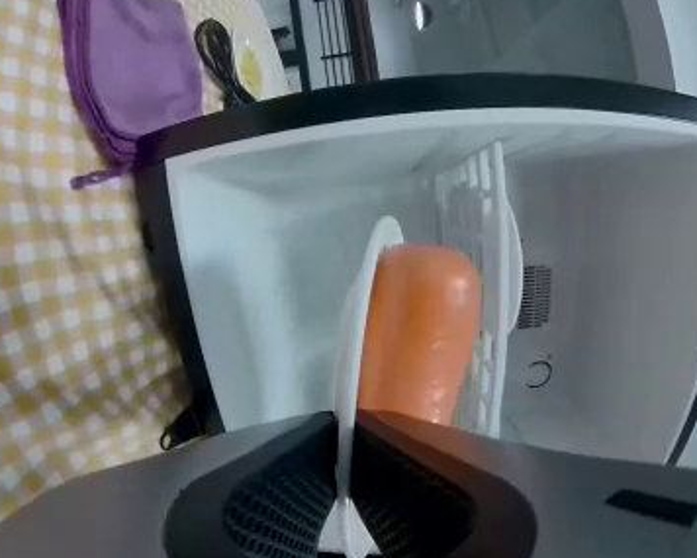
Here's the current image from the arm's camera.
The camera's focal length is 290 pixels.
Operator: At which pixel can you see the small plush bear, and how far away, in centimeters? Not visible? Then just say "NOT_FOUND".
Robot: NOT_FOUND
